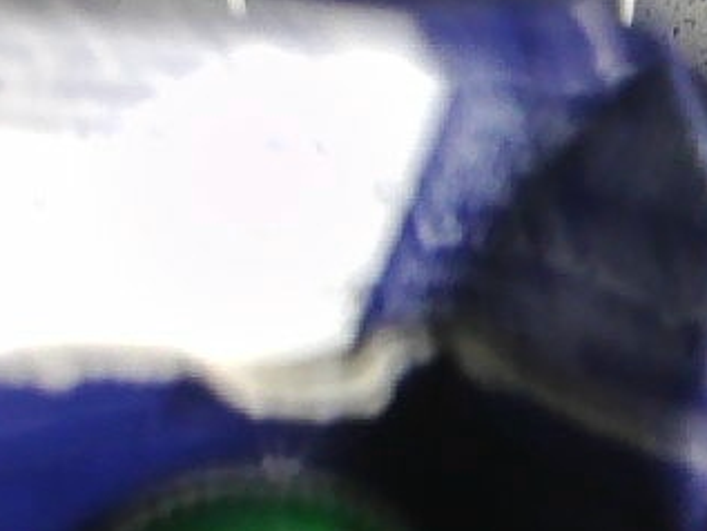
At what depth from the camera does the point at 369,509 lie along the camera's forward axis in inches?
3.33

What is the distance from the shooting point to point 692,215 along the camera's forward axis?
8.0 centimetres

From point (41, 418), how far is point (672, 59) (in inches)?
2.06

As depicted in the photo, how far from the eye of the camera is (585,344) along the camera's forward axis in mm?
83

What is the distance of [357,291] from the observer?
83 mm

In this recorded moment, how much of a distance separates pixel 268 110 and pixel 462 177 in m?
0.017

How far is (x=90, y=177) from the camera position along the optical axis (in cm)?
7.2

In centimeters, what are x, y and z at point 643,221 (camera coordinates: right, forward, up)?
(2.1, 8.2, 0.3)

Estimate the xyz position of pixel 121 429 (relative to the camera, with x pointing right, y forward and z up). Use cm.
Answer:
(-1.6, 7.7, -1.2)

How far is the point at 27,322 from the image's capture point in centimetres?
7.3

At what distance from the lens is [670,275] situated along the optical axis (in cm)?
8.0

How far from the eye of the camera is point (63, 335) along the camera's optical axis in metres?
0.074

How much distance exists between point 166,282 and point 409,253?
0.019 metres

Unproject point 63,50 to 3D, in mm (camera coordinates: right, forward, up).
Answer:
(-19, 70, 14)

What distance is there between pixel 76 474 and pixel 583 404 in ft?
0.120

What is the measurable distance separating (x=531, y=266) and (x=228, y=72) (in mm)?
28

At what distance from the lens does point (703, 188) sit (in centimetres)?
7.9
